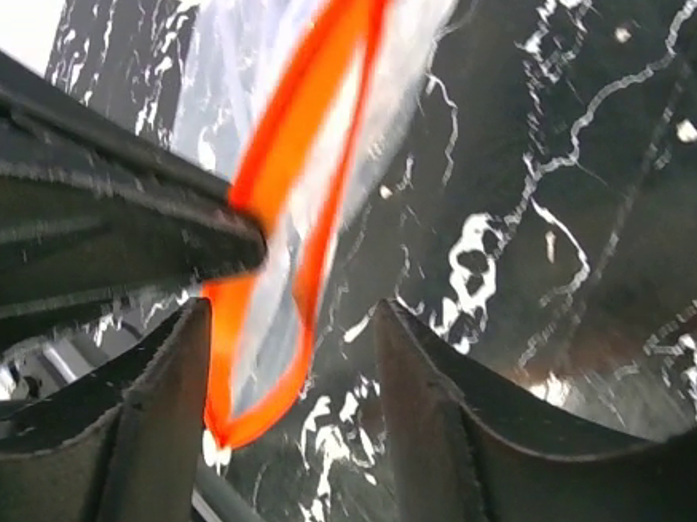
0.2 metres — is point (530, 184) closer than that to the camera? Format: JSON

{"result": false}

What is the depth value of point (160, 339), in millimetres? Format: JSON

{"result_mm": 116}

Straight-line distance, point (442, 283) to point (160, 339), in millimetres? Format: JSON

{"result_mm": 197}

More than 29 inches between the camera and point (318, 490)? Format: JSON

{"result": false}

